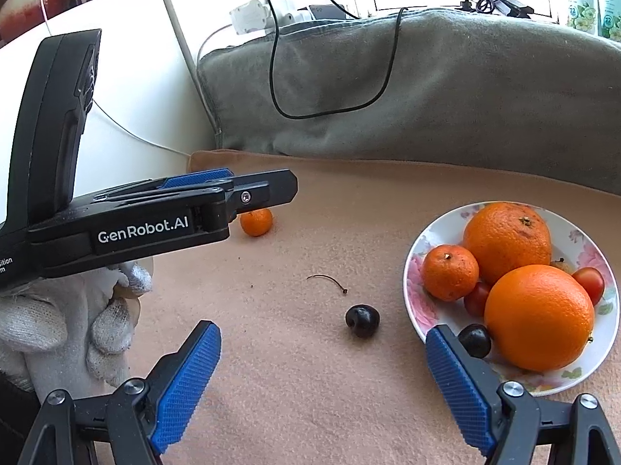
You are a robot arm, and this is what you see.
In camera coordinates, the dark round fruit at 362,317 has a depth of 21.0 cm.
The cloth at 322,451 lies at a distance from the tangerine at 538,315 of about 15.1 cm.
To fit around the dark round fruit at 362,317, the fingers should spread 2.5 cm.
